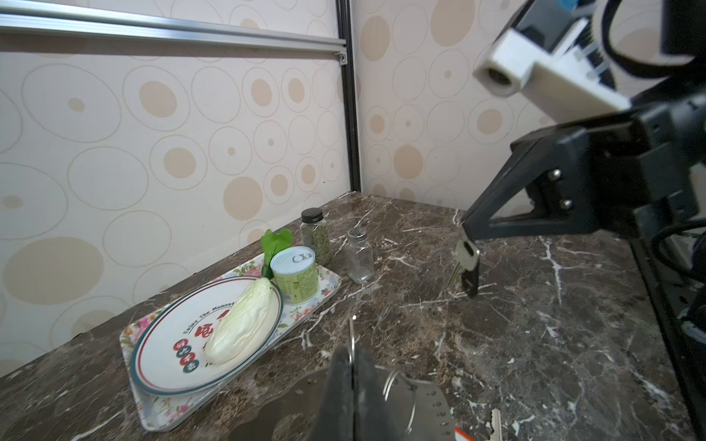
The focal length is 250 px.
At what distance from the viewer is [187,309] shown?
0.404 metres

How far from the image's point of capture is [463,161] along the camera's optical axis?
69.5cm

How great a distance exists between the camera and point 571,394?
0.263 metres

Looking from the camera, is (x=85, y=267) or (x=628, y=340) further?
(x=85, y=267)

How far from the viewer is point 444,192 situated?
0.761 meters

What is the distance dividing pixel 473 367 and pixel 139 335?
47.4 centimetres

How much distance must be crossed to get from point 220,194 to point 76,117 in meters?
0.253

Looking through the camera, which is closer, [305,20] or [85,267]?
[85,267]

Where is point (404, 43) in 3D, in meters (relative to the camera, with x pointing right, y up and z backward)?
(0.152, 0.460, -0.684)

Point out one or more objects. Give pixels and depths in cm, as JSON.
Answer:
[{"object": "black plastic tag", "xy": [471, 282], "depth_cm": 19.8}]

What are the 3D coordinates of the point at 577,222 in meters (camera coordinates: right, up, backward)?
(0.155, -0.001, -0.167)

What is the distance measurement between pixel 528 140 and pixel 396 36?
0.659 metres

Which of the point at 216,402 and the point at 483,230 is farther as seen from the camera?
the point at 216,402

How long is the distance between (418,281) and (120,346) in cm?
48.4

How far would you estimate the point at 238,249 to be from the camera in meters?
0.642

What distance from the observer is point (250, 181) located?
2.098 feet

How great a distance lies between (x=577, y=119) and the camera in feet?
0.569

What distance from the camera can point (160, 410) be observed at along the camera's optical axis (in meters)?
0.275
